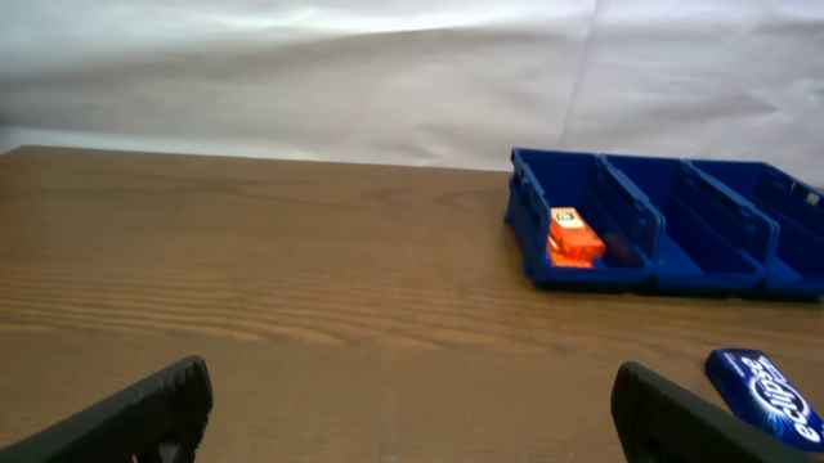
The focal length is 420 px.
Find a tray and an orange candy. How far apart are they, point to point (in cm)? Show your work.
Tray: pixel (657, 263), depth ≈ 35.8 cm
Orange candy: pixel (574, 238), depth ≈ 38.7 cm
Offset in the image plane ≈ 6.4 cm
Depth offset = 38.7 - 35.8 = 2.9 cm
Straight-line distance = sqrt(offset in the image plane^2 + depth offset^2) = sqrt(6.4^2 + 2.9^2) = 7.0 cm
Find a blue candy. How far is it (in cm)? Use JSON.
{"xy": [760, 394], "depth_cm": 27.2}
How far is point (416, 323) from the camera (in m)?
0.35
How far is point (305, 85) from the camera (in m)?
0.56
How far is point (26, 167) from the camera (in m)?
0.55
